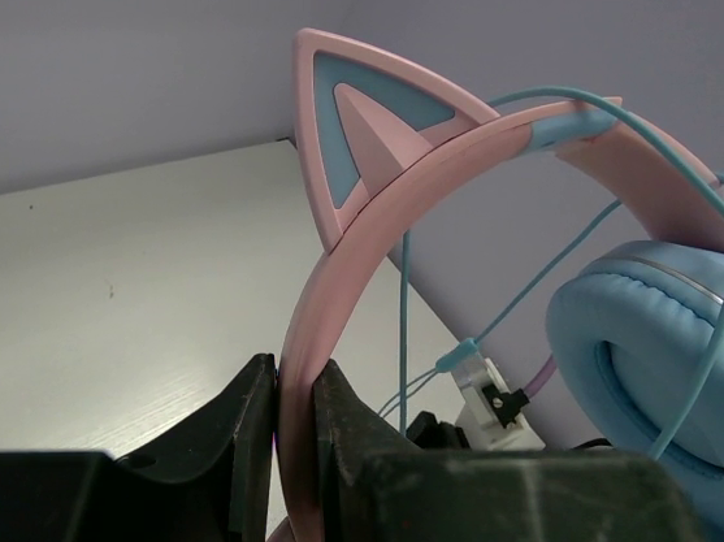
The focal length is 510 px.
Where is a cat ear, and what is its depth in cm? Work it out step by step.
Position in the image: (376, 111)
Endpoints: (296, 38), (403, 171)
Size in pixels = sqrt((403 - 296)**2 + (171 - 38)**2) = 171 px
Real size ~ 4.0 cm
Distance = focal length * real size / size in pixels = 510 * 4.0 / 171 = 11.9 cm
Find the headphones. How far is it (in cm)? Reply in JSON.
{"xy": [393, 137], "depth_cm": 12.1}
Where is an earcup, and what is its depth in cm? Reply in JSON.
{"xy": [629, 325], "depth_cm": 12.5}
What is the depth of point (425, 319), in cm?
83.5
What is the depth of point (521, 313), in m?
0.762
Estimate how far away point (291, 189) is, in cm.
88.0
